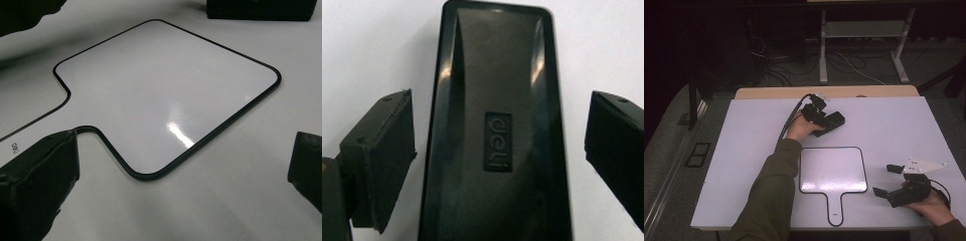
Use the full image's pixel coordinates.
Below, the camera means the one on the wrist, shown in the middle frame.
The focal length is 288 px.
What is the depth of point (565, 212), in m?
0.086
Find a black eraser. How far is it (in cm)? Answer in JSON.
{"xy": [496, 132], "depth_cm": 9.3}
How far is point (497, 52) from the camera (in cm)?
10.4
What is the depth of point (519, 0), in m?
0.174
